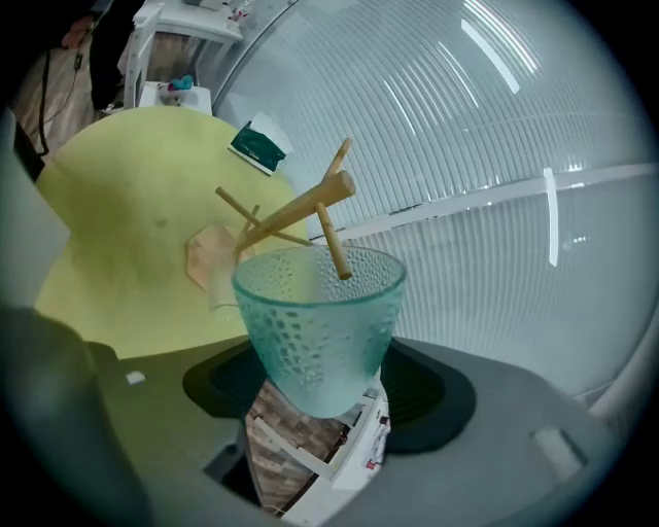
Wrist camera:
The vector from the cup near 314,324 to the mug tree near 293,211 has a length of 11.1 centimeters.
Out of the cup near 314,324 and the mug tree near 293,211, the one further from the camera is the mug tree.
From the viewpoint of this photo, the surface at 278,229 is 16.9 centimeters away.
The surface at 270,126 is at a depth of 33.5 centimeters.
